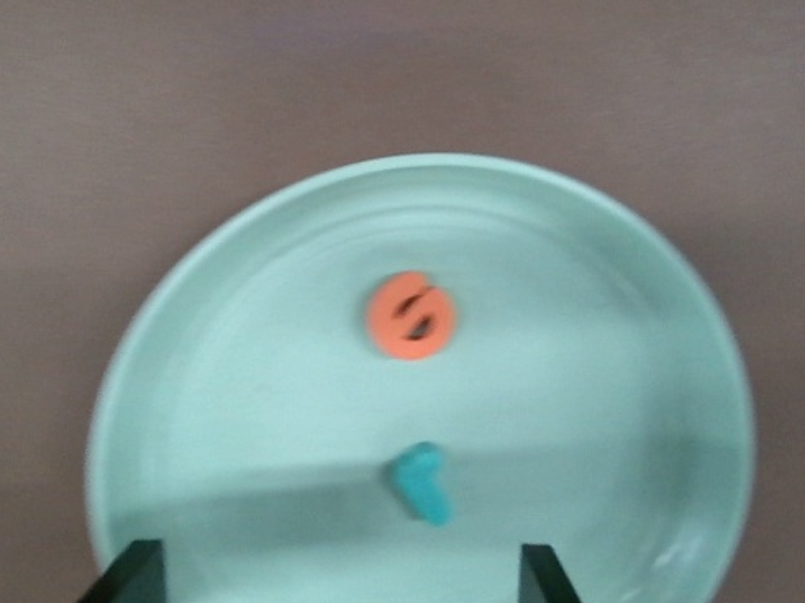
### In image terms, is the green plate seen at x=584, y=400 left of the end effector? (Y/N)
N

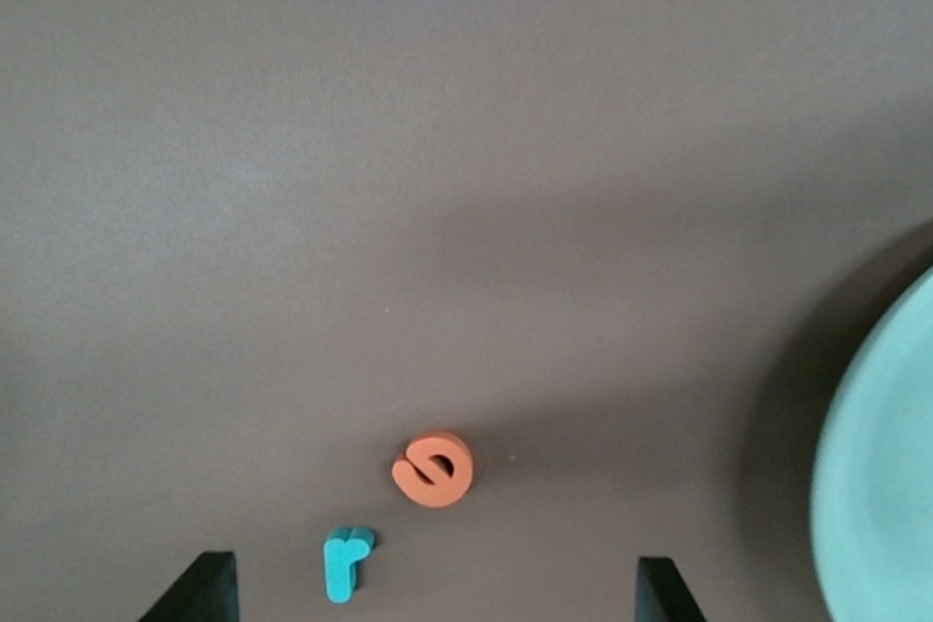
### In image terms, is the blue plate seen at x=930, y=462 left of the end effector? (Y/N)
N

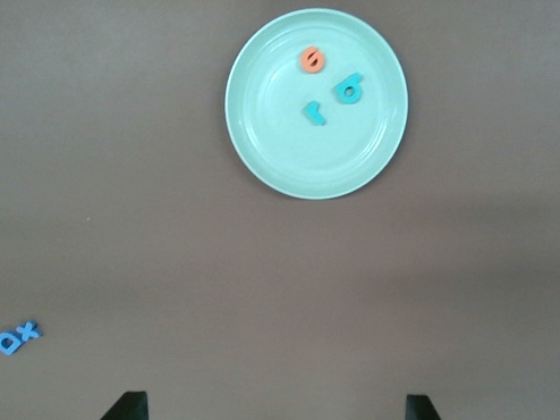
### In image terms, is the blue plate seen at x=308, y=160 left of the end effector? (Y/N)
N

